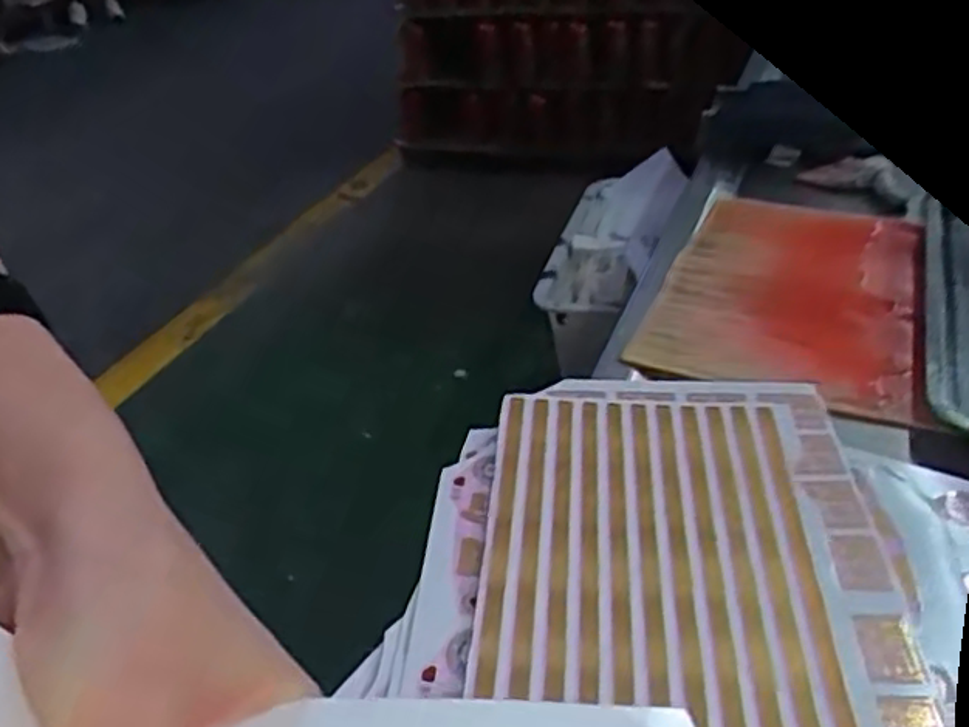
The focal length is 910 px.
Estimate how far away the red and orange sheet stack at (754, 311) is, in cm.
71.0
